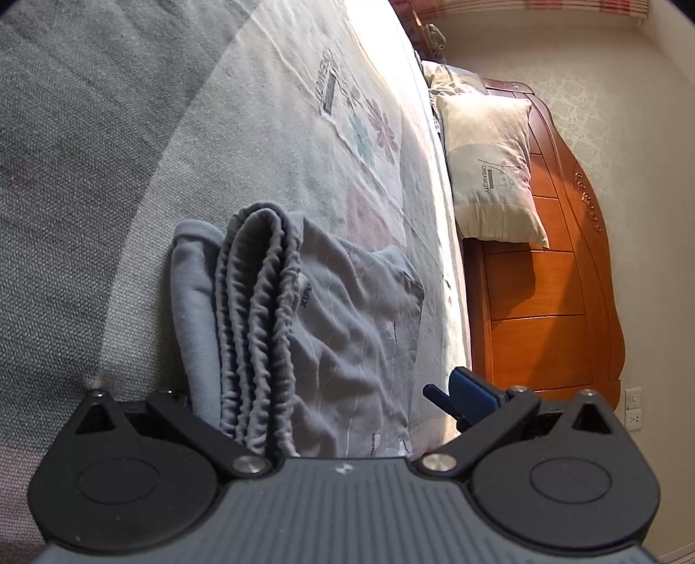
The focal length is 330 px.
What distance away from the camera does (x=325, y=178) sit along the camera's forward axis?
240mm

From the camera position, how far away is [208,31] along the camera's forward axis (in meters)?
0.124

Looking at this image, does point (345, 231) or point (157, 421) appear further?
point (345, 231)

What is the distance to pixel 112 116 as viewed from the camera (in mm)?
85

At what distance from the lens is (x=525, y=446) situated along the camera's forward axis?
5.9 cm

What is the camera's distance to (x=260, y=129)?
0.549 feet

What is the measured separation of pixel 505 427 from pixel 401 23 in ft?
7.080

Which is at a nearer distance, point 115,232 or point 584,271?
point 115,232

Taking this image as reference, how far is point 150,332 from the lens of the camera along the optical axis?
102mm

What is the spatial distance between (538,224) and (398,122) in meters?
0.748

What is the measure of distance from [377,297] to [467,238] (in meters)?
1.005

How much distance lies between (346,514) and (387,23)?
1.027m

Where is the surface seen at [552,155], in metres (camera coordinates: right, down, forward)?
(0.977, -0.651, 1.201)

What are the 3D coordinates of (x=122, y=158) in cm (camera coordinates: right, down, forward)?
(-8.3, -5.0, 9.2)

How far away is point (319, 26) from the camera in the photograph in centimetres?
26.1

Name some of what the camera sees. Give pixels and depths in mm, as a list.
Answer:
- wooden headboard [551,312]: 991 mm
- pillow [491,168]: 983 mm

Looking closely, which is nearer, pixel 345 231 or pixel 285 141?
pixel 285 141

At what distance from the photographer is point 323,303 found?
6.87 inches
